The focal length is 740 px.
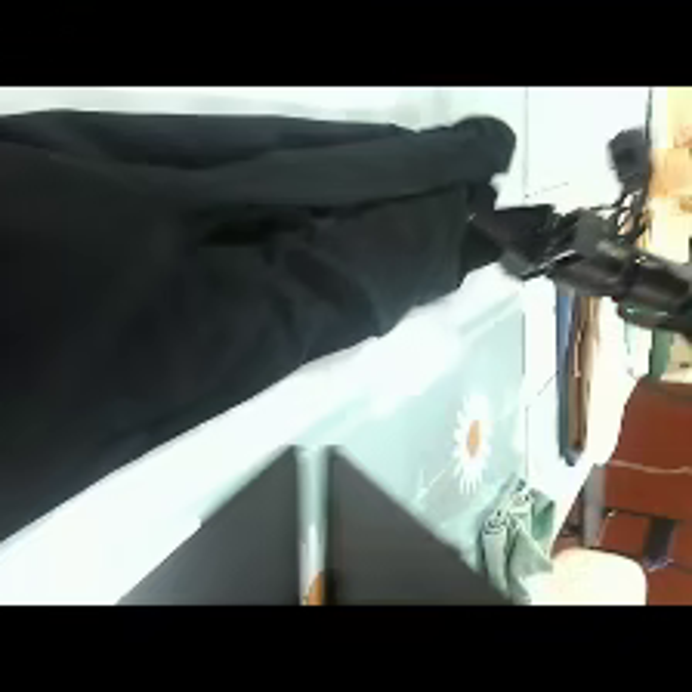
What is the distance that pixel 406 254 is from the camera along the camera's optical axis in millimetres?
544

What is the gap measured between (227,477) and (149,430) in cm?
7.1

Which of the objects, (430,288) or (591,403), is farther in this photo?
(591,403)

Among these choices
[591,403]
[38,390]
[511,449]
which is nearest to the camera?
[38,390]

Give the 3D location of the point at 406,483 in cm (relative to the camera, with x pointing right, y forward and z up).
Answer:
(7.1, 63.2, -10.7)

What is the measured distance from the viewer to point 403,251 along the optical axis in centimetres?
54.1

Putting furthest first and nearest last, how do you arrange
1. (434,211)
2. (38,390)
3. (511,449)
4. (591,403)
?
(591,403)
(511,449)
(434,211)
(38,390)

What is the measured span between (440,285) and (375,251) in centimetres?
11.9

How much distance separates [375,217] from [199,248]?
17.7cm

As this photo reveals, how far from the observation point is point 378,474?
584 millimetres

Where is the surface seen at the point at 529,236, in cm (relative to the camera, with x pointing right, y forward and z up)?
(17.6, 63.1, 10.4)

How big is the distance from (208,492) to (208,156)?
181mm

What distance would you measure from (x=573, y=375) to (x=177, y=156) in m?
0.854

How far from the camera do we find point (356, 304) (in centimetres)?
49.6

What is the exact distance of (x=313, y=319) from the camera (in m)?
0.458

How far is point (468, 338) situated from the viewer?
2.376 ft

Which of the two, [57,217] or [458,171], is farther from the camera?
[458,171]

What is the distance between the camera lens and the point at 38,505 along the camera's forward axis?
12.28 inches

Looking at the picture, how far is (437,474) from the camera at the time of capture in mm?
691

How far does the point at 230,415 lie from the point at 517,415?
544 millimetres

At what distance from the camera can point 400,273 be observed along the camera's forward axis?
541 mm

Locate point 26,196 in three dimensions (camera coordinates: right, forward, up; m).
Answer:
(-0.117, 0.294, 0.064)

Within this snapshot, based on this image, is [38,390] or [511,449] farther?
[511,449]
